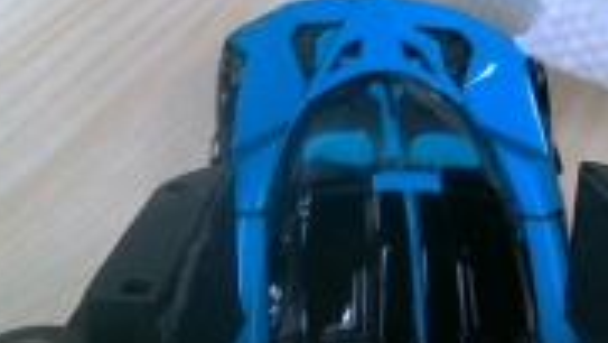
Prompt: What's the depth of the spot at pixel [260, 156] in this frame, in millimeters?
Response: About 135 millimeters

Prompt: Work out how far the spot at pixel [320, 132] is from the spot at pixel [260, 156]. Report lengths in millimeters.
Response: About 12 millimeters

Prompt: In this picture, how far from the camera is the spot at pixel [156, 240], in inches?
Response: About 3.1 inches

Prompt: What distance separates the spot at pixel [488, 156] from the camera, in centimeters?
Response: About 13.5 centimeters

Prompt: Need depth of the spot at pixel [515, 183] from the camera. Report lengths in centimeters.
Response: About 13.4 centimeters

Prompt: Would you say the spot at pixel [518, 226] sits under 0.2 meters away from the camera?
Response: Yes

